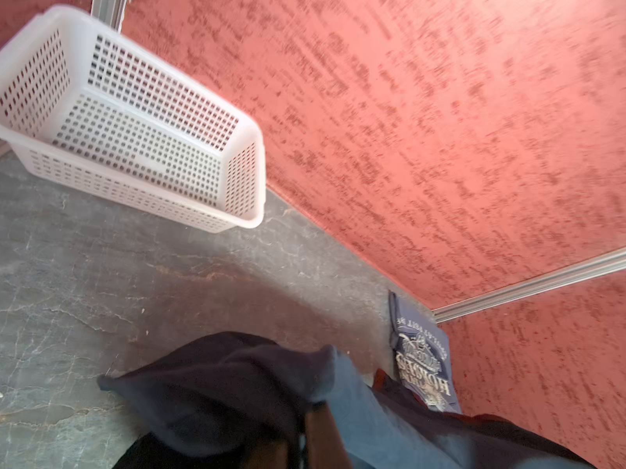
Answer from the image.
[request] Any idea how far point (197, 259) is from point (565, 356)?
A: 93.9 centimeters B: 199.9 centimeters
[reply] A: 93.9 centimeters
[request] Could you work out the distance between point (469, 92) and point (467, 391)?
A: 82.6 centimeters B: 154.3 centimeters
[reply] A: 82.6 centimeters
[request] Which is closer to where the photo was taken from, point (467, 391) or point (586, 56)?
A: point (467, 391) B: point (586, 56)
[reply] B: point (586, 56)
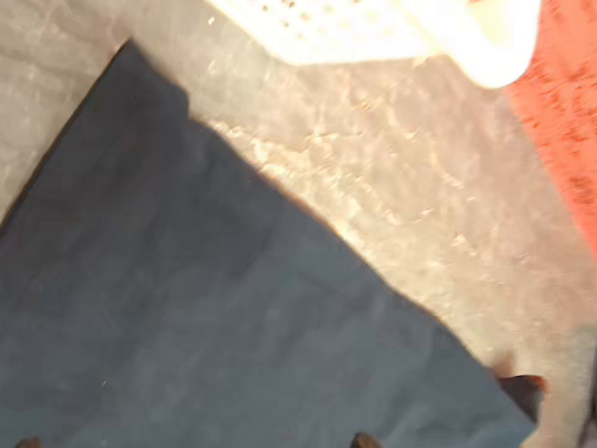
[request] Any idea how far point (161, 348) is from point (373, 91)?
A: 36.0 centimeters B: 22.1 centimeters
[reply] B: 22.1 centimeters
[request] Could you work out the distance between point (489, 407) and point (183, 296)?
A: 68.3 centimeters B: 32.6 centimeters
[reply] B: 32.6 centimeters
[request] Which is closer to where the photo was taken from, point (186, 324) or point (284, 156)?
A: point (186, 324) B: point (284, 156)
[reply] A: point (186, 324)
